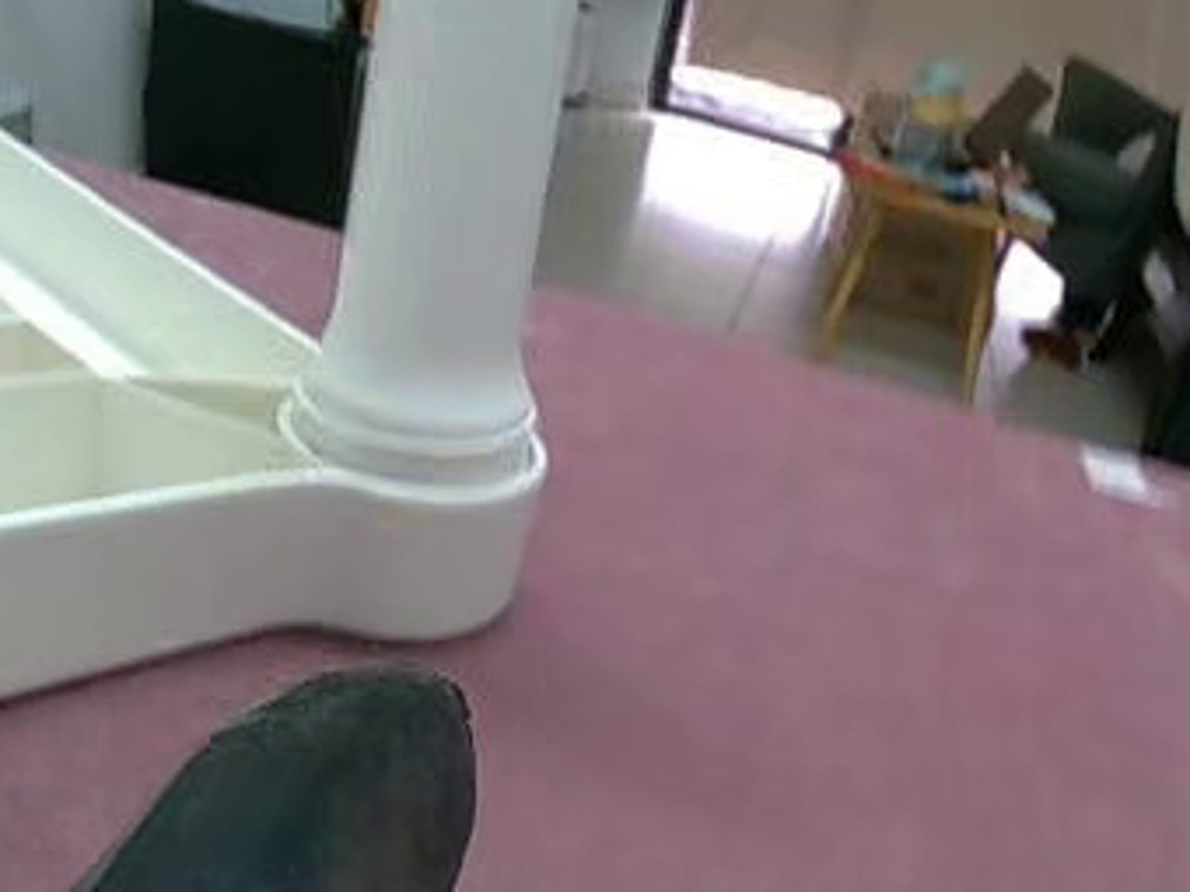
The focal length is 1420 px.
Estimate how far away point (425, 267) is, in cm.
30.6
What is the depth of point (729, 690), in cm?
40.7
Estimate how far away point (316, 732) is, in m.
0.082
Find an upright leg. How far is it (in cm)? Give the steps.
Position in the image: (463, 127)
Edges: (365, 92), (559, 119)
Span in pixels = sqrt((559 - 365)**2 + (119 - 92)**2) = 196 px
True span ~ 4.1 cm
Distance = focal length * true span / span in pixels = 1420 * 4.1 / 196 = 29.7 cm
